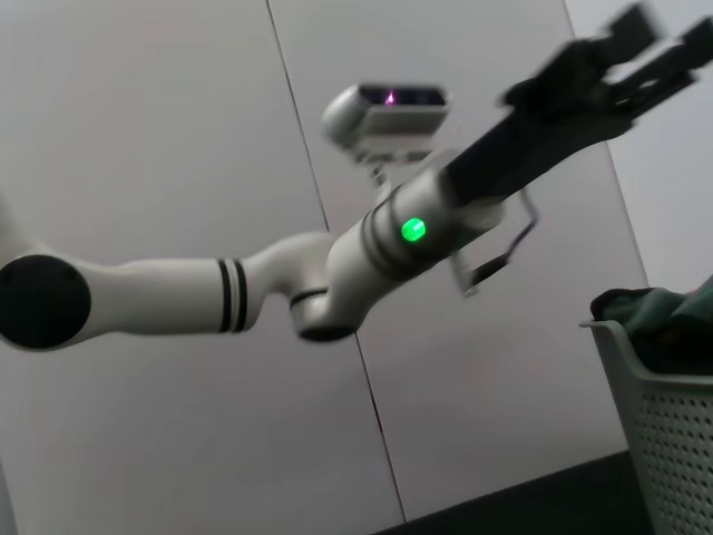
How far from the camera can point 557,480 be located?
2.675 ft

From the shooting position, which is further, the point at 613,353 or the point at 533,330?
the point at 533,330

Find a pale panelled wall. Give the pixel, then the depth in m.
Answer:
(168, 134), 0.789 m

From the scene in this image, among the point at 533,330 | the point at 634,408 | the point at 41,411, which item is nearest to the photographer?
the point at 634,408

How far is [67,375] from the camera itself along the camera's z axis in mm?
757

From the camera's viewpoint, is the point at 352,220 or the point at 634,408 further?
the point at 352,220

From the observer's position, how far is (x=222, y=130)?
2.634 feet

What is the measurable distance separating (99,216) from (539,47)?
23.75 inches

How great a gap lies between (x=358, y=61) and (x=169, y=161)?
0.862 ft

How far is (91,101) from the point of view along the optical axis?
773 mm

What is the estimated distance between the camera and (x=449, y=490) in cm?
83.0

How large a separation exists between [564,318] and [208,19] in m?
0.58

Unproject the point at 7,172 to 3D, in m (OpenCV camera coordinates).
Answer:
(-0.393, -0.108, 0.752)

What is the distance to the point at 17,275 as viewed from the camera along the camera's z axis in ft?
1.50

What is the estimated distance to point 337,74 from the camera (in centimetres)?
83.9

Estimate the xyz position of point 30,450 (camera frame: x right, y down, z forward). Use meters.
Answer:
(-0.364, 0.198, 0.745)

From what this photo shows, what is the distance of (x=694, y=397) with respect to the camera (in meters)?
0.40

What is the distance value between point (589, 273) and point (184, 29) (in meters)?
0.59
